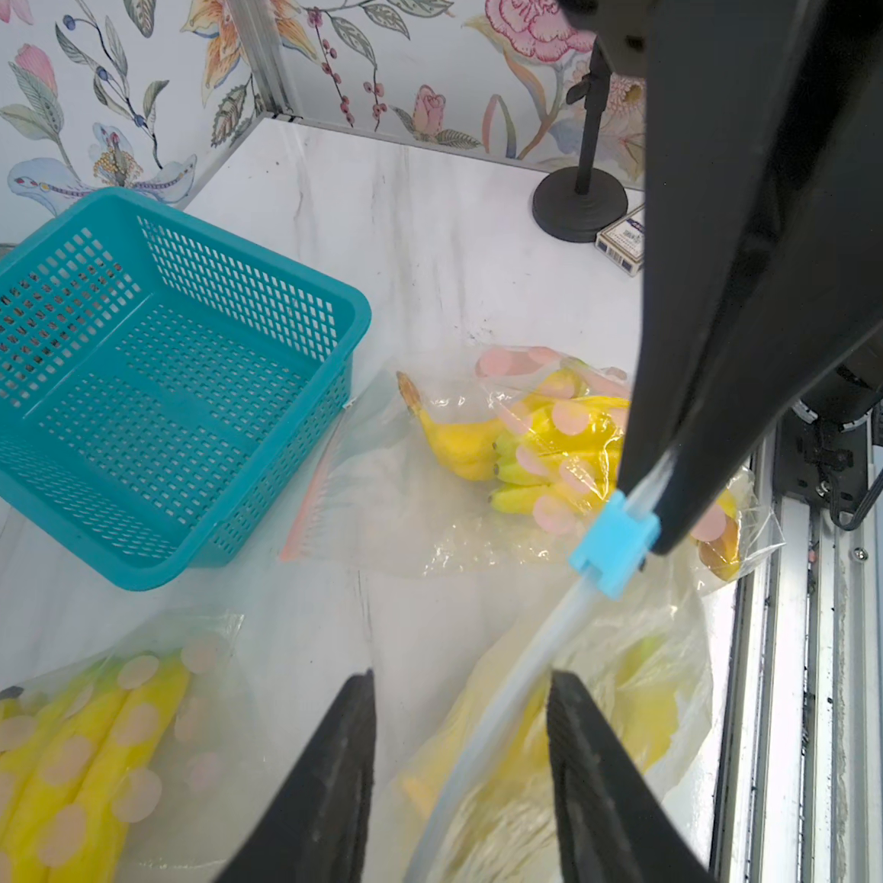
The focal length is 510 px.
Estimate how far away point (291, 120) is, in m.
0.776
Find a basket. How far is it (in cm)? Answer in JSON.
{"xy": [127, 379], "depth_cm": 52.7}
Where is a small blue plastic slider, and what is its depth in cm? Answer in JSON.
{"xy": [620, 537], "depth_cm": 8.7}
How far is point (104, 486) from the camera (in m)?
0.462
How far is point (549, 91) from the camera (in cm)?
66.3
